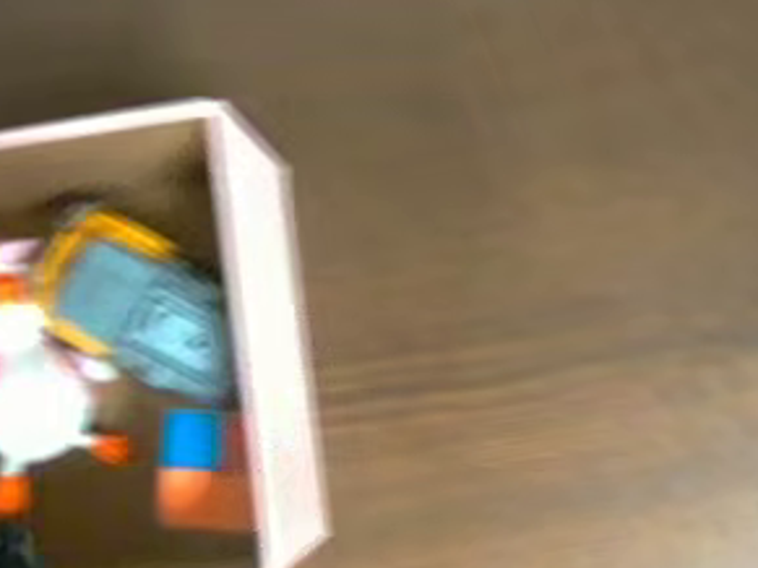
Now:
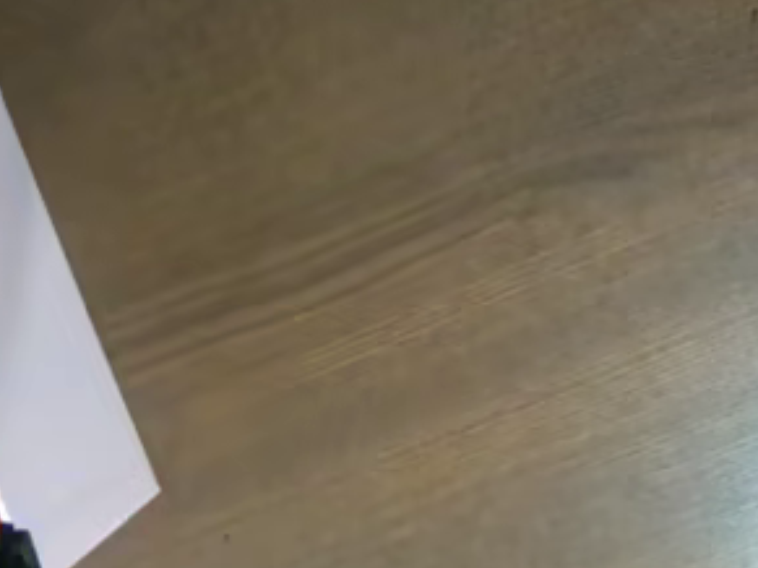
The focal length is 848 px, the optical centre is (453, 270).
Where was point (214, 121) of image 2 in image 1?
[452, 230]
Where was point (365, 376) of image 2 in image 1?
[530, 472]
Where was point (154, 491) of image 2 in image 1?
[327, 532]
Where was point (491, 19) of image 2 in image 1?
[695, 200]
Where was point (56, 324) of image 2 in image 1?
[292, 367]
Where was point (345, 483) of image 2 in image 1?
[491, 562]
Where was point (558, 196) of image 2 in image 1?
[724, 355]
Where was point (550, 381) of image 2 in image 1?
[689, 512]
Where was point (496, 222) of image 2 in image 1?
[668, 365]
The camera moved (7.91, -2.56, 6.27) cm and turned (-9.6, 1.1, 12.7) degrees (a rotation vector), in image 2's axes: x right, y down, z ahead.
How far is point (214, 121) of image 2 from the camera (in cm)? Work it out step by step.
Match in image 1: (452, 230)
Lens distortion: small
Corrected for the turn = (452, 230) rotated by (9.6, -1.1, -12.7) degrees = (411, 89)
Parallax in x = 411 - 214 = 197 px
Pixels from centre = 411 - 453 = -42 px
Depth = (focal length * move right - pixels from centre * move ahead) / parallax = (848 * 7.91 - (-42) * 6.27) / 197 = (6707.68 - (-263.34)) / 197 = 6971.02 / 197 = 35.4 cm
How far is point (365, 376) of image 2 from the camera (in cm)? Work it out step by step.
Match in image 1: (530, 472)
Lens distortion: small
Corrected for the turn = (530, 472) rotated by (9.6, -1.1, -12.7) degrees = (538, 308)
Parallax in x = 538 - 365 = 173 px
Pixels from centre = 538 - 453 = 85 px
Depth = (focal length * move right - pixels from centre * move ahead) / parallax = (848 * 7.91 - 85 * 6.27) / 173 = (6707.68 - 532.95) / 173 = 6174.73 / 173 = 35.7 cm
